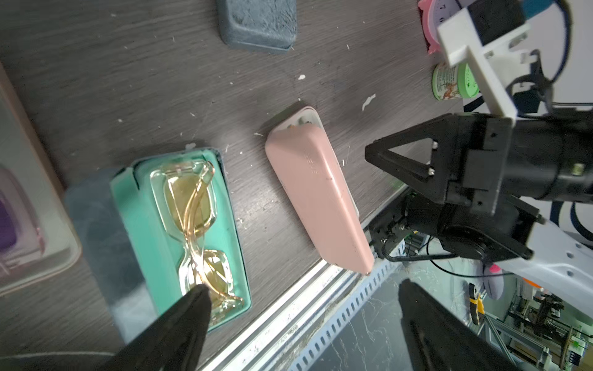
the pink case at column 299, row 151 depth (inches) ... 6.8
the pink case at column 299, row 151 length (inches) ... 6.7
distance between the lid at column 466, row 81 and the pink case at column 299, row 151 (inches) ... 13.4
